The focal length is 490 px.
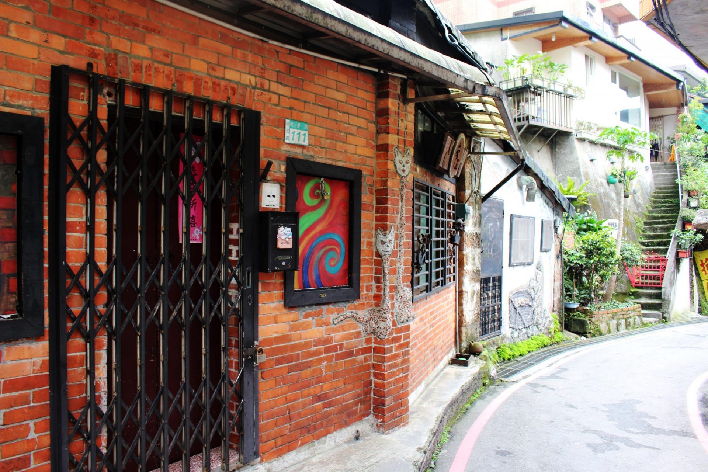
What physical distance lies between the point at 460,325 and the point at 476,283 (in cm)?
103

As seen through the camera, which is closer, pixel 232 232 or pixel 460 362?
pixel 232 232

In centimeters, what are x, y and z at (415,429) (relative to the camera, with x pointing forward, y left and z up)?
(501, -63, -197)

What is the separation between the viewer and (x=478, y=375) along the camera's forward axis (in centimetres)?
774

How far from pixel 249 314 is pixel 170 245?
0.78m

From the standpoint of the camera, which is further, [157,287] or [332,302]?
[332,302]

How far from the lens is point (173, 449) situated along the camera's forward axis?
3.75m

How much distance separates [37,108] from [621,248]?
55.0 ft

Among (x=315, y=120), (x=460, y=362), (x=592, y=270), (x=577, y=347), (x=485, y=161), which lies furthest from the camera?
(x=592, y=270)

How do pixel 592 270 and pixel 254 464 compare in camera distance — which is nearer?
pixel 254 464

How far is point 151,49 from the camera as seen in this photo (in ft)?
10.2

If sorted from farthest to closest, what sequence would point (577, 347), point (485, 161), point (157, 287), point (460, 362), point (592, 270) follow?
point (592, 270), point (577, 347), point (485, 161), point (460, 362), point (157, 287)

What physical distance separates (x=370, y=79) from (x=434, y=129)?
232 cm

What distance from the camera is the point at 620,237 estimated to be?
54.4ft

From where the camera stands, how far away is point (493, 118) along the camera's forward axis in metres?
6.64

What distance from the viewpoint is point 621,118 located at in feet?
81.9

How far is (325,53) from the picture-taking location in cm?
425

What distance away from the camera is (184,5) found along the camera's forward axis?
10.7 ft

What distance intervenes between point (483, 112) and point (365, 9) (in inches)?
82.4

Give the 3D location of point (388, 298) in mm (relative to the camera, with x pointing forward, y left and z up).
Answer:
(4809, -337, -608)

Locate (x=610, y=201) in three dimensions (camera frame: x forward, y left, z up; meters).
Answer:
(21.11, -11.01, 1.46)

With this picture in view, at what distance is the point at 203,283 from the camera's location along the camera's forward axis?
3471 millimetres

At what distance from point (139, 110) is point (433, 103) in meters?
4.07
